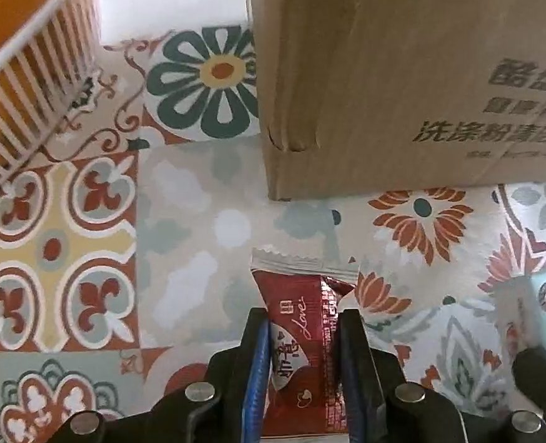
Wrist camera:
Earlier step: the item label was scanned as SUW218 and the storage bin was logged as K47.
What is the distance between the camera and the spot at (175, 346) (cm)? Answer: Maybe 15.2 cm.
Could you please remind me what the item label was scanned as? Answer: The item label was scanned as SUW218.
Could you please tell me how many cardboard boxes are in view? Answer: There is one cardboard box in view.
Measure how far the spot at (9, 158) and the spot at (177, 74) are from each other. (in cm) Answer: It comes to 10.7 cm.
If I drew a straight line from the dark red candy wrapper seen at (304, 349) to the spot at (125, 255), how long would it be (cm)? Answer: Just about 9.9 cm.
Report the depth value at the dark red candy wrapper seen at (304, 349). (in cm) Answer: I'd say 10.9 cm.
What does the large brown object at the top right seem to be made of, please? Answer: It seems to be made of cardboard.
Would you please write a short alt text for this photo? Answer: A dark gripper reaches around a shiny red packet on a colourful floral-patterned surface.
